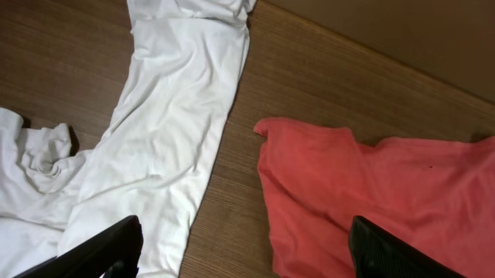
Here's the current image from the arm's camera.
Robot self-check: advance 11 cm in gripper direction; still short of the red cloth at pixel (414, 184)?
Yes.

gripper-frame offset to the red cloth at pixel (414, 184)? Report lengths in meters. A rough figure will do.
Right by 0.22 m; down by 0.12 m; forward by 0.20 m.

